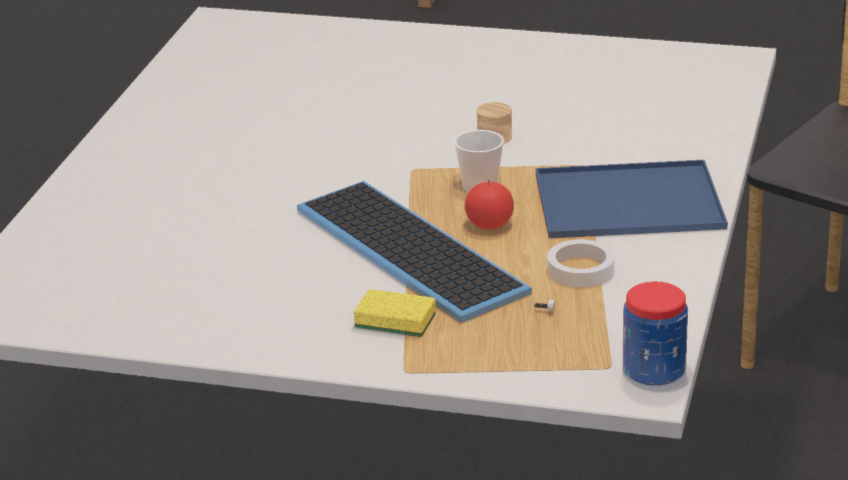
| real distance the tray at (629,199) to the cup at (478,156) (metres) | 0.25 |
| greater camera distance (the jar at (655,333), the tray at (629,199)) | tray |
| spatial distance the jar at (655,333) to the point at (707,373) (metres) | 1.59 |
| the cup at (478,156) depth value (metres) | 3.25 |
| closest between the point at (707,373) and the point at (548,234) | point at (548,234) |
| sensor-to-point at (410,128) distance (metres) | 3.51 |
